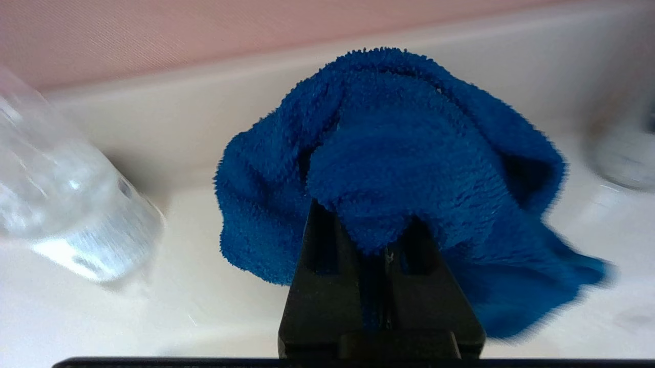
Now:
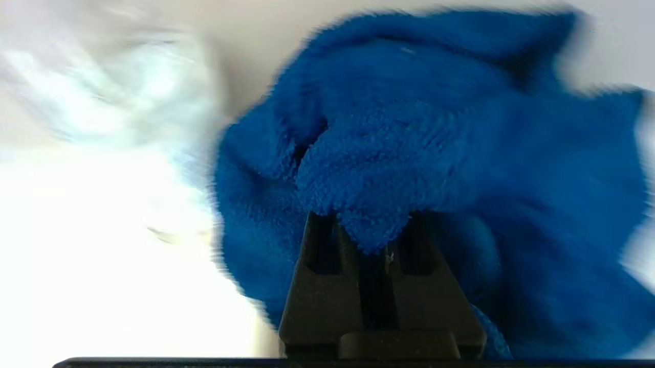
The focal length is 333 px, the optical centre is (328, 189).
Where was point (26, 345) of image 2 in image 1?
out of view
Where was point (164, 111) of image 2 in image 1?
[99, 202]
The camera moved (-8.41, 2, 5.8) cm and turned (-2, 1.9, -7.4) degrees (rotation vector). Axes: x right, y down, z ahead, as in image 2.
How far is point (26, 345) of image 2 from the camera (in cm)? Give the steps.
Same point in image 1: out of view, so can't triangulate
Depth: about 19.7 cm
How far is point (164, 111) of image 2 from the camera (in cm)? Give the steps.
Same point in image 1: (99, 202)
Lens distortion: small
With the camera's turn undone = (99, 202) rotated by (2, -1.9, 7.4) degrees = (83, 160)
Parallax in x = 83 - 164 = -81 px
Pixels from centre = 83 - 328 = -245 px
Depth = (focal length * move right - pixels from centre * move ahead) / parallax = (333 * (-8.41) - (-245) * 5.8) / (-81) = (-2800.53 - (-1421)) / (-81) = -1379.53 / (-81) = 17.0 cm
